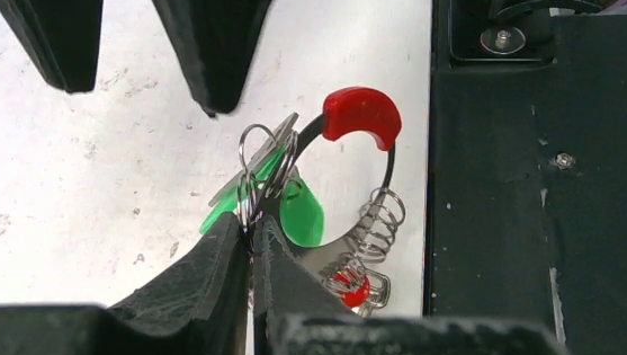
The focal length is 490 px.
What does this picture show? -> A dark gripper holds a curved tool with a red grip, metal rings and green pieces above a scuffed white surface, beside a black panel.
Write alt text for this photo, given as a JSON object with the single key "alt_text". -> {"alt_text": "Close-up of dark gripper fingers and a ring-shaped item with red, green and metal parts over a scuffed white surface"}
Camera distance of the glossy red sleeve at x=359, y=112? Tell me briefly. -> Its depth is about 0.18 m.
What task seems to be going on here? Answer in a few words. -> Gripping a ring-shaped item
